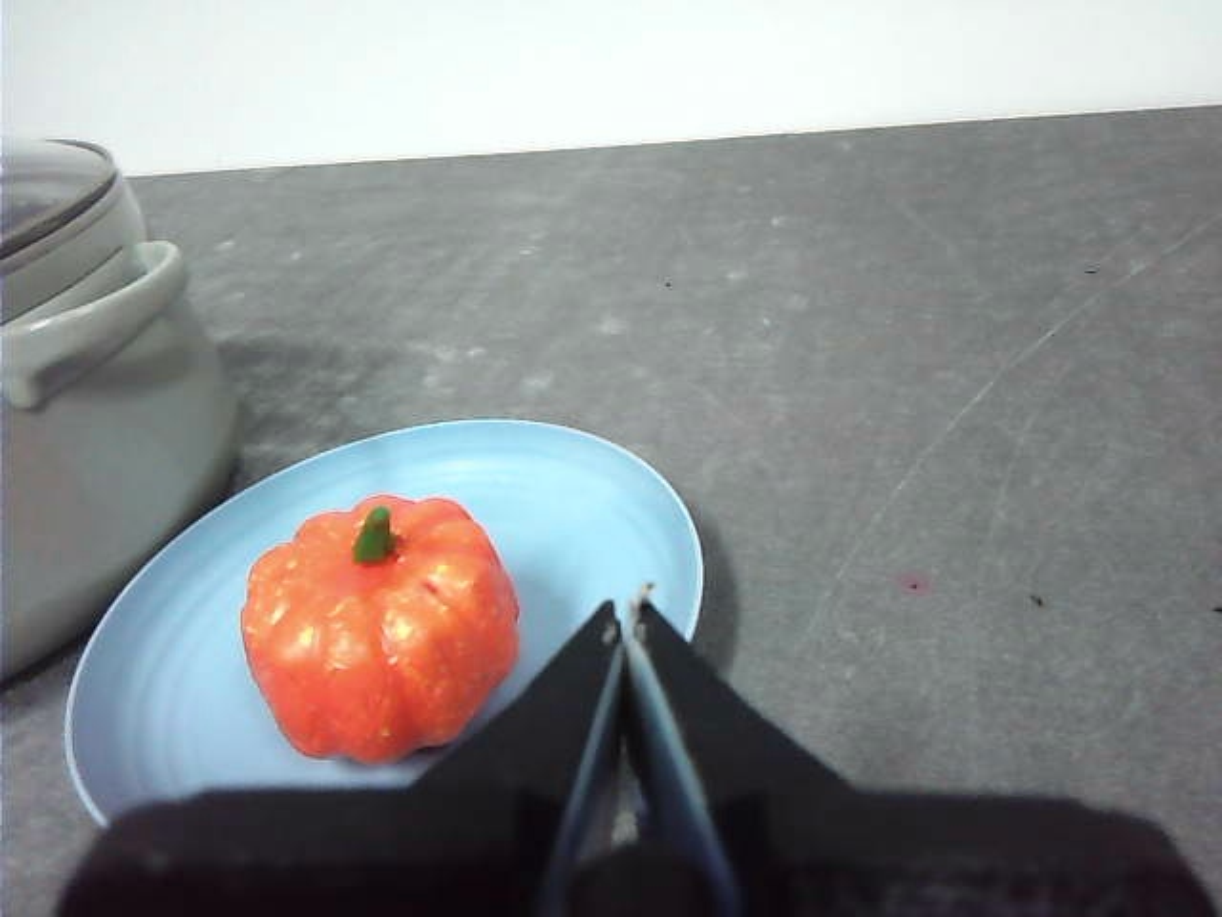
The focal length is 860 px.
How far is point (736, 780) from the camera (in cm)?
7.9
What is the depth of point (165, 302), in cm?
27.6
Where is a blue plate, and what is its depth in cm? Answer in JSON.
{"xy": [556, 497], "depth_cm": 34.0}
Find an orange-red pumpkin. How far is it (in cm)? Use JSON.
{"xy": [379, 627], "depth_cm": 22.7}
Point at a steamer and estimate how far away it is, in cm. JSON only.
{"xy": [86, 461], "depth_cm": 28.3}
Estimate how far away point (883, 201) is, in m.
0.566
